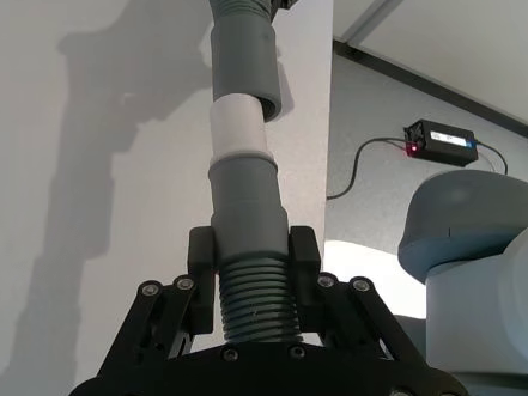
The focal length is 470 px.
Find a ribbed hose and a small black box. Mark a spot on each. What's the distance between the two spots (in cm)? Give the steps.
Ribbed hose: pixel (256, 297), depth: about 16.1 cm
Small black box: pixel (435, 141), depth: about 178.2 cm
Difference in the image plane: about 77.3 cm
Depth difference = 178.2 - 16.1 = 162.1 cm
Total distance = sqrt(difference in the image plane^2 + depth difference^2) = sqrt(77.3^2 + 162.1^2) = 179.6 cm
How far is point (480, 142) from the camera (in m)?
2.049
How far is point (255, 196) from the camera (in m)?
0.177
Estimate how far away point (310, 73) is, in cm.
38.1
